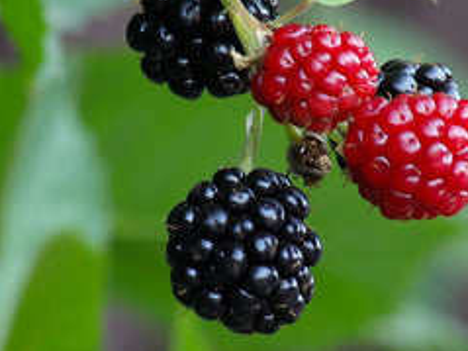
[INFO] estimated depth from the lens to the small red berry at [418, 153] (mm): 300
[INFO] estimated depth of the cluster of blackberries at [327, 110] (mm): 300
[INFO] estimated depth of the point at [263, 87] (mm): 298
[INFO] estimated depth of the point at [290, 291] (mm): 308
